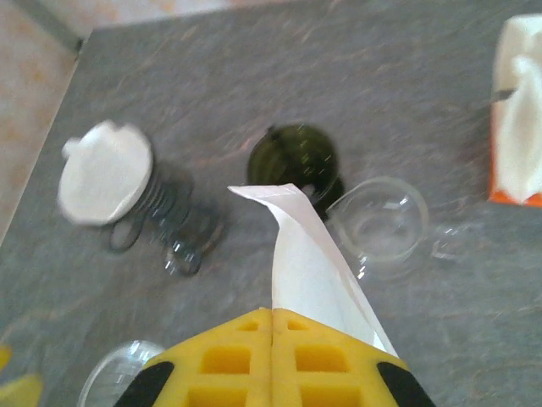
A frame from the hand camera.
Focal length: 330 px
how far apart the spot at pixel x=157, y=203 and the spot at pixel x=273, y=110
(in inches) 9.7
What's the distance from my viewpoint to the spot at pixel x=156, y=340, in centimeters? 43.9
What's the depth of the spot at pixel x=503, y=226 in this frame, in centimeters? 35.1
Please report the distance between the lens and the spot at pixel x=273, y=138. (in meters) 0.389
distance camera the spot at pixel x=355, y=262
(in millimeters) 389
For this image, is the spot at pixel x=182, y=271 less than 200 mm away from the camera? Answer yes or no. No
